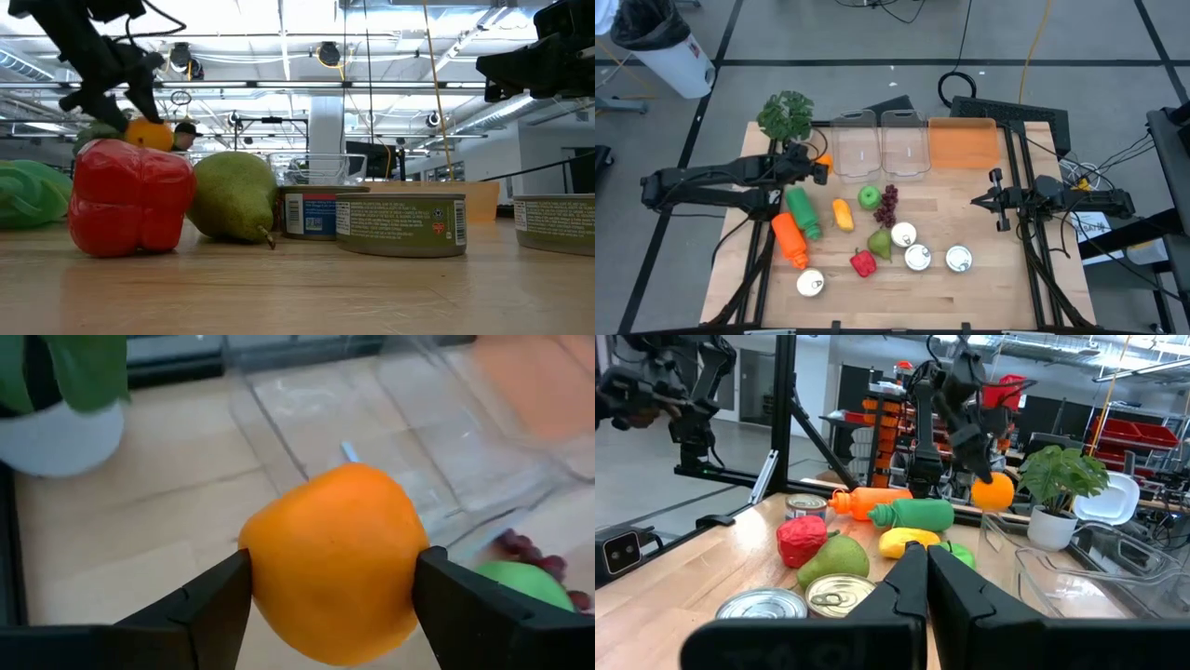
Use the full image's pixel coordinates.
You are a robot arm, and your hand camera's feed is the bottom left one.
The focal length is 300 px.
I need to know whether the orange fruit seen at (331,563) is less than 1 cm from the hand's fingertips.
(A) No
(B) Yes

A

